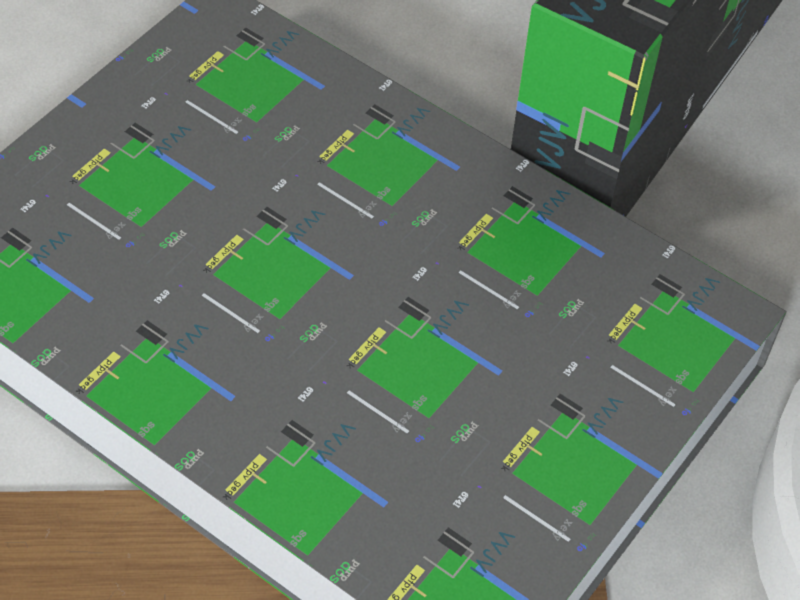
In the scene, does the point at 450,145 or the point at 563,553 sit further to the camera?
the point at 450,145

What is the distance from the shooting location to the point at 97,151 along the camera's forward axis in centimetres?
50.4

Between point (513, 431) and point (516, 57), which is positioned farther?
point (516, 57)

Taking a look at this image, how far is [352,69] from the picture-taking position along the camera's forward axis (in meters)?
0.529

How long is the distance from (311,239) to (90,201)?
68 mm

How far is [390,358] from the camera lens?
465 millimetres

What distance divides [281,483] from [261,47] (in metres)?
0.162

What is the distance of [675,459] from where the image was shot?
46.7 cm

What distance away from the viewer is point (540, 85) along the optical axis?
488mm

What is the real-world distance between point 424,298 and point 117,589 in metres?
0.120

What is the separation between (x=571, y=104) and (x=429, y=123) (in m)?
0.052

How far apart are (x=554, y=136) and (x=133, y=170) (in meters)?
0.129

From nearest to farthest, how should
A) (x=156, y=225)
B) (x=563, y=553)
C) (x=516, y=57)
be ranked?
(x=563, y=553), (x=156, y=225), (x=516, y=57)

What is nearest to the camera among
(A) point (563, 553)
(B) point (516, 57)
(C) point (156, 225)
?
(A) point (563, 553)

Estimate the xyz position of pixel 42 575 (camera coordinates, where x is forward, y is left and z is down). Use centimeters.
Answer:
(45.4, 9.9, 7.7)

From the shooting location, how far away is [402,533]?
433 millimetres

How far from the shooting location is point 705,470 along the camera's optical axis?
1.589 ft

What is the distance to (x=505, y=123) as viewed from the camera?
1.839 ft

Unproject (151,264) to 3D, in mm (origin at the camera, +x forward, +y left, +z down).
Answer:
(480, 73, -10)

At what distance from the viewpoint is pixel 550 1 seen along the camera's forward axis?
0.466 metres

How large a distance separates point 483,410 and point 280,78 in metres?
0.138

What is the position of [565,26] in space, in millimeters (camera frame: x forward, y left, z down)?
(464, -47, -78)
